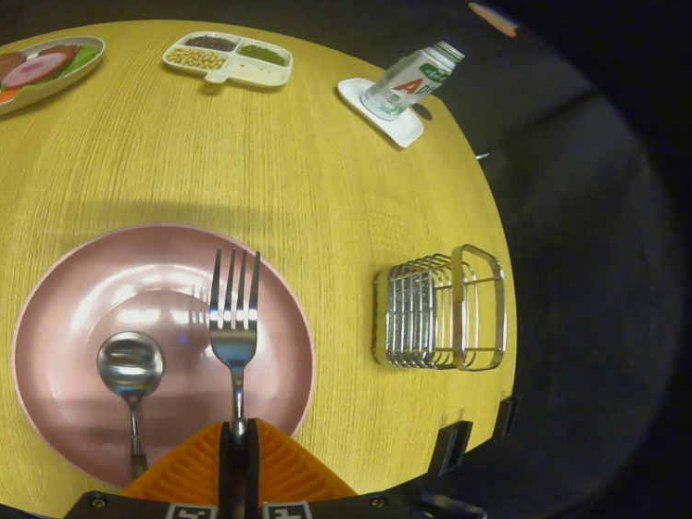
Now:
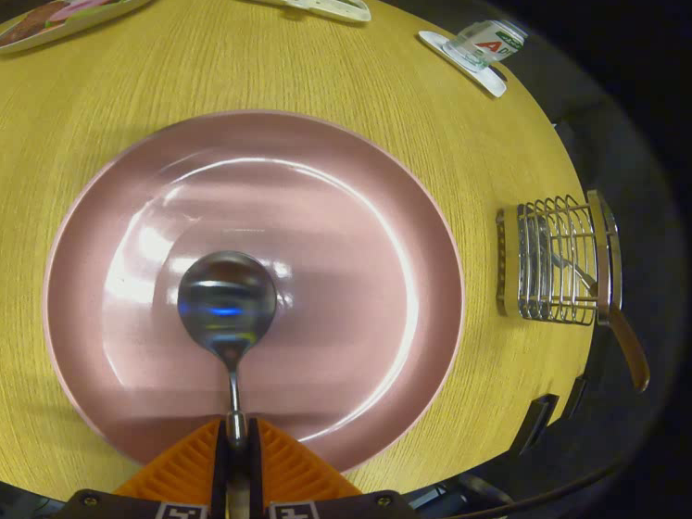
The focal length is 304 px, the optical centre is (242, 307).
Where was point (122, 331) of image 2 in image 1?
[64, 381]
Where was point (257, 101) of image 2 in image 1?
[159, 203]
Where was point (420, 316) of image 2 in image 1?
[281, 370]
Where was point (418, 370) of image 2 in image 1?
[282, 410]
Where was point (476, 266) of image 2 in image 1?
[347, 323]
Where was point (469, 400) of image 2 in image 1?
[354, 432]
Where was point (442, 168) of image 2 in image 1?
[317, 243]
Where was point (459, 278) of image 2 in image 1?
[310, 341]
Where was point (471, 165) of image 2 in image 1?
[352, 233]
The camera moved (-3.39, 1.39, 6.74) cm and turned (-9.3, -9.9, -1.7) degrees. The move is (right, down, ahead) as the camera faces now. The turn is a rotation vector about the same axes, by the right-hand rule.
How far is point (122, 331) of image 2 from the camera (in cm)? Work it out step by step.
In image 1: (64, 381)
Lens distortion: too large to triangulate
Depth ≈ 13.7 cm
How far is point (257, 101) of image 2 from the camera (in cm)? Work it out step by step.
In image 1: (159, 203)
Lens distortion: too large to triangulate
Depth ≈ 14.8 cm
